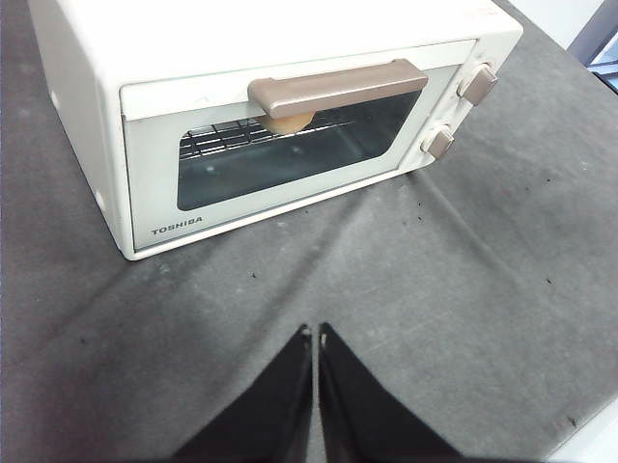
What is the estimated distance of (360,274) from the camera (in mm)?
442

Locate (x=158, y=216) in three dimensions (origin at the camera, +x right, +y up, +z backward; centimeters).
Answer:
(-11.9, 1.2, -33.2)

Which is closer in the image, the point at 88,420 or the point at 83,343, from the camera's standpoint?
the point at 88,420

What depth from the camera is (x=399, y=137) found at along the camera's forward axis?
452 millimetres

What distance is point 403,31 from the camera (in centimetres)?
32.2

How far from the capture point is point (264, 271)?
41.3 cm

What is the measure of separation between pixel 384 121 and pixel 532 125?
0.388 meters

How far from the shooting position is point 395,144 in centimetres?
45.9

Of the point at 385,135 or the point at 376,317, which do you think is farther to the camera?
the point at 385,135

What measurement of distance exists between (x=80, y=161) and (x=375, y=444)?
387mm

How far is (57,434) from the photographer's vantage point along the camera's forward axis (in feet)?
0.964

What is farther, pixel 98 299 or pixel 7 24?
pixel 7 24

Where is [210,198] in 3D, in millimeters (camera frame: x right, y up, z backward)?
(-86, 27, -354)

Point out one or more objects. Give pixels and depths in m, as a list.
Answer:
- oven (106, 125): 0.243 m

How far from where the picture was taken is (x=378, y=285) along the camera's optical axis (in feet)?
1.441

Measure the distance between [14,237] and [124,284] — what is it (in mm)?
98

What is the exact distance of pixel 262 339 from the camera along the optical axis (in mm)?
372
